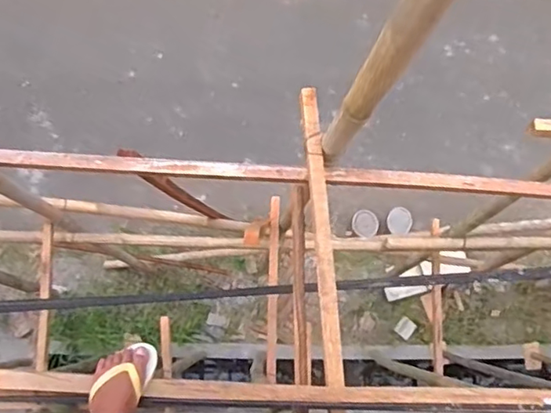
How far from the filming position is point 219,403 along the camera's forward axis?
1366 mm

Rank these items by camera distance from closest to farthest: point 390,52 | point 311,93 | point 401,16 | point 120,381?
point 401,16
point 390,52
point 120,381
point 311,93

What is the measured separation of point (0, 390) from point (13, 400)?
0.042m

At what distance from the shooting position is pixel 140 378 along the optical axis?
135.8 cm

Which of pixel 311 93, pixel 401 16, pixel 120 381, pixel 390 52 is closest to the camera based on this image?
pixel 401 16

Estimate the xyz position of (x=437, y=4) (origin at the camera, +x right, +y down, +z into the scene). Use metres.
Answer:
(0.203, -0.253, 0.742)

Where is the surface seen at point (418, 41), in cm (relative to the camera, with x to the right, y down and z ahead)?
(20.2, -23.4, 84.0)

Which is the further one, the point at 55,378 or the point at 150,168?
the point at 150,168

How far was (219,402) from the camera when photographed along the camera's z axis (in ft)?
4.489

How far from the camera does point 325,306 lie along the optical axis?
5.129ft

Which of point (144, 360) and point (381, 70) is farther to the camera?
point (144, 360)

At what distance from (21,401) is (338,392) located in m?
0.748

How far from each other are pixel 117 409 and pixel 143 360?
118 mm

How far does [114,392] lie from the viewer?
1334 millimetres

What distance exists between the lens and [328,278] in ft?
5.196

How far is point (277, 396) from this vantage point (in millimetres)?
1369

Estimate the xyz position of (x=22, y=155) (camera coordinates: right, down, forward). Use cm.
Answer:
(-77.8, -15.7, 182.4)

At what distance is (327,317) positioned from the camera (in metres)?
1.552

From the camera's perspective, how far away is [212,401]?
1369 mm

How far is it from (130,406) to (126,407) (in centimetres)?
1.0

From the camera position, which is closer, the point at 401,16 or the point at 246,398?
the point at 401,16

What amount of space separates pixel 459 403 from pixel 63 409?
943mm

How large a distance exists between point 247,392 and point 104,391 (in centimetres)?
32.4
